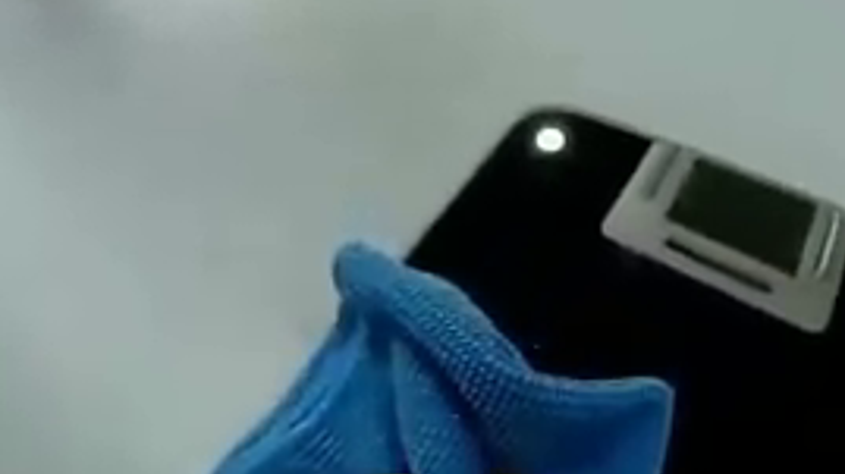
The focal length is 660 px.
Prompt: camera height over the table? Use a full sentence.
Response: The camera is 14.3 centimeters above the table.

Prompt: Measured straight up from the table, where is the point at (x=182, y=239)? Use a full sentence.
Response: The point at (x=182, y=239) is 0.0 centimeters above the table.

